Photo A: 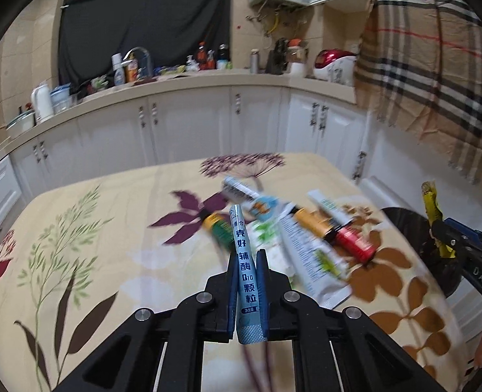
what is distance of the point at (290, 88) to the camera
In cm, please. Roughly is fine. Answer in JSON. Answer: {"estimate_cm": 101}
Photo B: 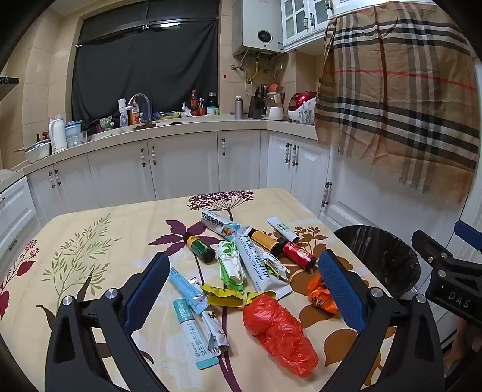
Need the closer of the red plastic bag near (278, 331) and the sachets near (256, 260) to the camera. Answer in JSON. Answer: {"estimate": "red plastic bag"}
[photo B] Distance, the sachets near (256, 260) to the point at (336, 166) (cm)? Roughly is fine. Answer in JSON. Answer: {"estimate_cm": 62}
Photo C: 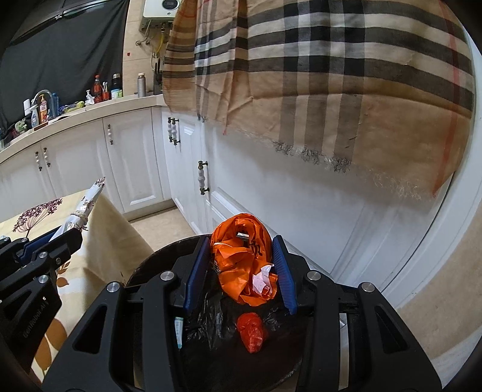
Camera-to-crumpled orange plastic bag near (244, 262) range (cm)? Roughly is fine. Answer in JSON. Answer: {"estimate_cm": 10}
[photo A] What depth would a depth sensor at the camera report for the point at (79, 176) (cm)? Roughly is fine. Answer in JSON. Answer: {"estimate_cm": 92}
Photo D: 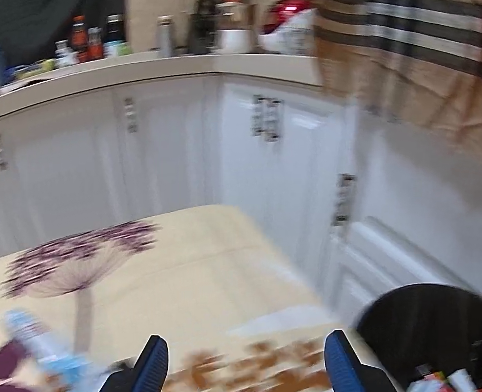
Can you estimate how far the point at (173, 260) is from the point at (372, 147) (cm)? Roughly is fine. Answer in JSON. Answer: {"estimate_cm": 44}
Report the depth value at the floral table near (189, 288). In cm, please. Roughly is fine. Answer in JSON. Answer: {"estimate_cm": 24}
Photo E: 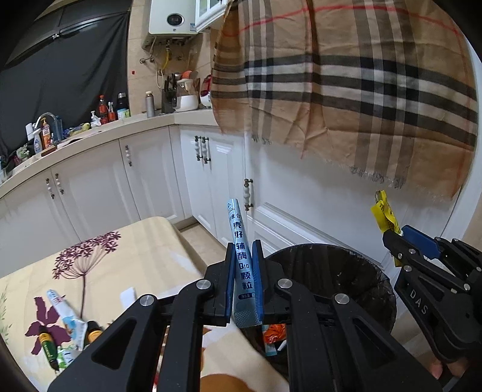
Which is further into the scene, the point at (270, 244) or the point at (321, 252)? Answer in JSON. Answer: {"estimate": "point at (270, 244)"}
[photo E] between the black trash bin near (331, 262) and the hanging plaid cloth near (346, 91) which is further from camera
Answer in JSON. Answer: {"estimate": "black trash bin"}
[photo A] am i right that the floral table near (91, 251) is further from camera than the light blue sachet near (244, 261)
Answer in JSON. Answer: {"estimate": true}
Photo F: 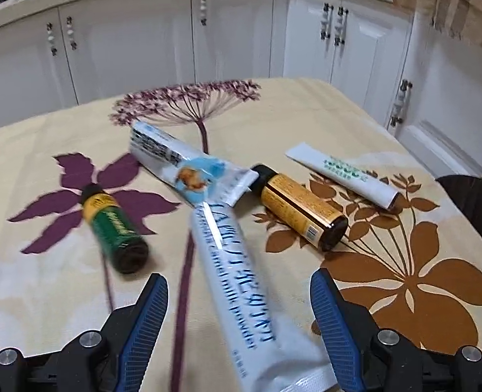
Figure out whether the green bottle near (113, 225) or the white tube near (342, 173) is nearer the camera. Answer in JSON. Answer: {"estimate": "green bottle"}
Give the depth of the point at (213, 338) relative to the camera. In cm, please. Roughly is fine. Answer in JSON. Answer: {"estimate_cm": 13}
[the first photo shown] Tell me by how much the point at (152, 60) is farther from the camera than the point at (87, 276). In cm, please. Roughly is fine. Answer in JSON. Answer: {"estimate_cm": 100}
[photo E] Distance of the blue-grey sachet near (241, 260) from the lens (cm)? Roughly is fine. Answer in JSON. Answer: {"estimate_cm": 10}
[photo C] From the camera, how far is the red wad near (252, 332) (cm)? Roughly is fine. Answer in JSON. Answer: {"estimate_cm": 23}
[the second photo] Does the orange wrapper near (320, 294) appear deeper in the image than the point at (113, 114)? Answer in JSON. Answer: {"estimate": false}
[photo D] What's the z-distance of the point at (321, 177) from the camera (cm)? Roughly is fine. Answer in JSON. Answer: {"estimate_cm": 70}
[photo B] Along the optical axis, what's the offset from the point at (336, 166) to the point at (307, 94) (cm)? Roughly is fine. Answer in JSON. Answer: {"estimate_cm": 36}
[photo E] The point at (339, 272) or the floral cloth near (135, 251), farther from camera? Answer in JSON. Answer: {"estimate": "point at (339, 272)"}
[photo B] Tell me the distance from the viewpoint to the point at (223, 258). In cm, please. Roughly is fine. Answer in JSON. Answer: {"estimate_cm": 25}
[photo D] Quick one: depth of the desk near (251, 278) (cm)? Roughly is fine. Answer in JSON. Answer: {"estimate_cm": 25}
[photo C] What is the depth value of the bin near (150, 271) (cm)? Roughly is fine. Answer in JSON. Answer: {"estimate_cm": 26}
